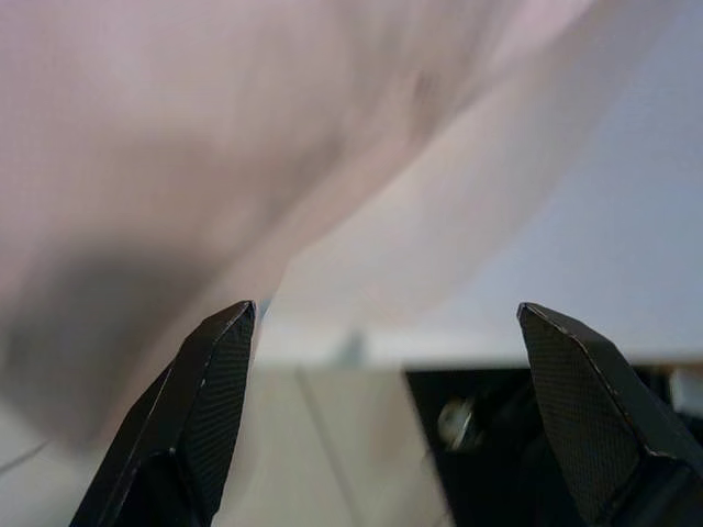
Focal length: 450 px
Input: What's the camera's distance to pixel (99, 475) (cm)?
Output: 6
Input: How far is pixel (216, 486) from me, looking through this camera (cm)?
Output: 8
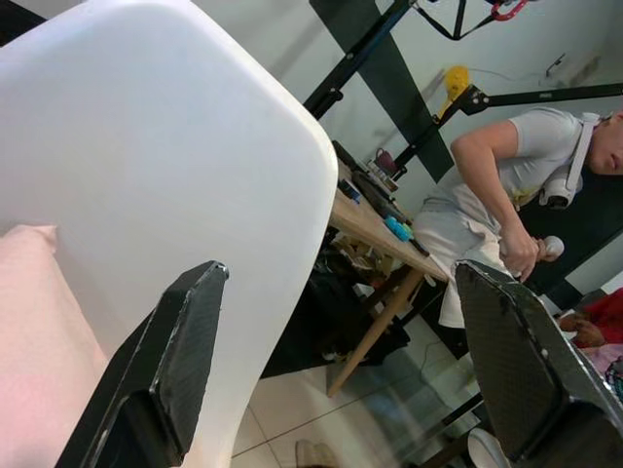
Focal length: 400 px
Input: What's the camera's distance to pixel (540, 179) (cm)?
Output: 128
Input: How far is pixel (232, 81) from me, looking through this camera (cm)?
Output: 38
